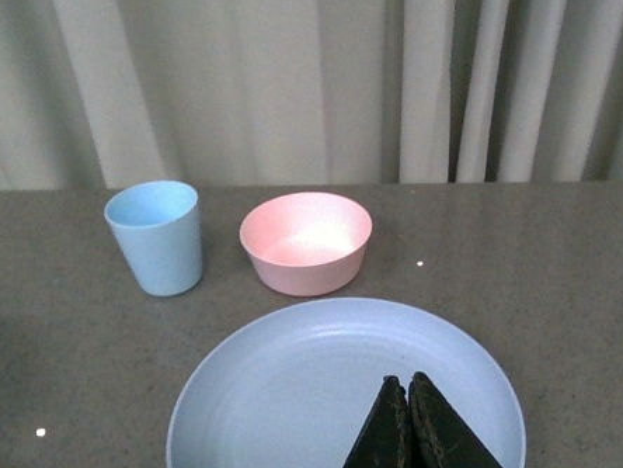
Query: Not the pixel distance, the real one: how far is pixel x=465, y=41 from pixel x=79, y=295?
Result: I get 463 millimetres.
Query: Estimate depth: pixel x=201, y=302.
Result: 514 millimetres or so.
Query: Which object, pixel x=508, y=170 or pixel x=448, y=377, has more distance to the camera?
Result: The more distant is pixel x=508, y=170.
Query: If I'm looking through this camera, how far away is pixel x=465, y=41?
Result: That's 590 millimetres.
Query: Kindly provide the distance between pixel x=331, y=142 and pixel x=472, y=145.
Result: Roughly 162 millimetres in a straight line.
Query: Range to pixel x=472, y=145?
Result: It's about 640 millimetres away.
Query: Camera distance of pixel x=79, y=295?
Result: Roughly 535 millimetres from the viewpoint.
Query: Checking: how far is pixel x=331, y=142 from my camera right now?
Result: Looks like 655 millimetres.
